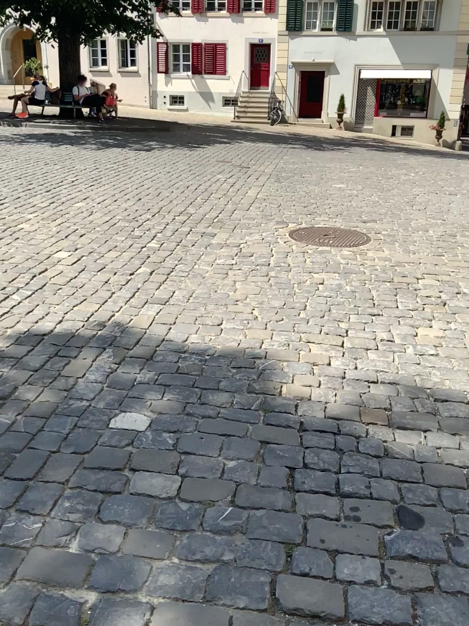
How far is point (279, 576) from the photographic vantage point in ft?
6.09

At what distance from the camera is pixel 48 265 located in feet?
15.1

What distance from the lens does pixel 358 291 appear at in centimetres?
426

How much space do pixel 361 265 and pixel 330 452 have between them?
255cm

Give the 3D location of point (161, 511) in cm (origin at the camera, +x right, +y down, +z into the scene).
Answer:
(-26, 69, 212)

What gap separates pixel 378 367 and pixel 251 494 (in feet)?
4.20

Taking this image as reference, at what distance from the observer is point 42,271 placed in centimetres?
447

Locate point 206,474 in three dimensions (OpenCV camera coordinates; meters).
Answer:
(-0.11, 0.62, 2.31)

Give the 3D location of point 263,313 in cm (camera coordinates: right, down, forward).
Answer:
(18, 1, 383)

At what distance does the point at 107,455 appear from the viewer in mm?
2408

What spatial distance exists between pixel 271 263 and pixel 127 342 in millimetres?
1765

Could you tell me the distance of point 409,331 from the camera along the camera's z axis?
3.67 meters

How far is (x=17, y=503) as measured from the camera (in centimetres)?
214

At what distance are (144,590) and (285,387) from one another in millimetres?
1355

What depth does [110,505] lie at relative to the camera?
214 centimetres

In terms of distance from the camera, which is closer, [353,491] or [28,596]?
[28,596]

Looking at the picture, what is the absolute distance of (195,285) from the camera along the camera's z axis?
428 centimetres

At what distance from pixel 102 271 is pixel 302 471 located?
267cm

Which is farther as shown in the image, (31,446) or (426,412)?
(426,412)

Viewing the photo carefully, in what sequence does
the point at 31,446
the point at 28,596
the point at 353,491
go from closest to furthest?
the point at 28,596
the point at 353,491
the point at 31,446

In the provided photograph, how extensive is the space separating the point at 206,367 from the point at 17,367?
96 cm

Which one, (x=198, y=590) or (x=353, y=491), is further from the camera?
(x=353, y=491)

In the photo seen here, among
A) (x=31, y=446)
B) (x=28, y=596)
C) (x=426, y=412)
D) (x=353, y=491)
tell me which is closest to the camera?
(x=28, y=596)
